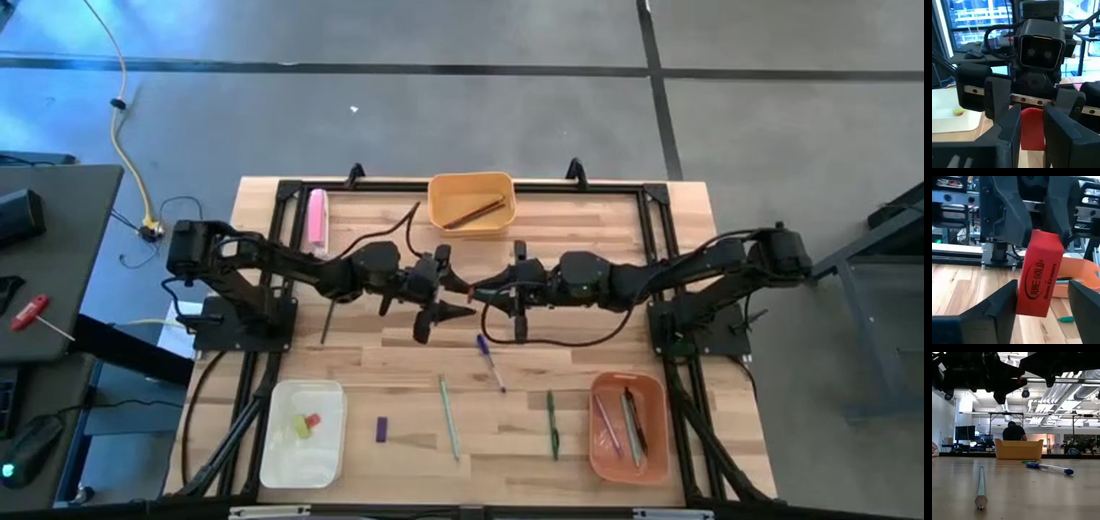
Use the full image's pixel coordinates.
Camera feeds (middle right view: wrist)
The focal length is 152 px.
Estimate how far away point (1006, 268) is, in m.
0.548
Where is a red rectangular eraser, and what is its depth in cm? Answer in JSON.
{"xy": [1039, 273], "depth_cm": 8.9}
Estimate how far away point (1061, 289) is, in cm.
42.0
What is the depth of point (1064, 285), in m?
0.422
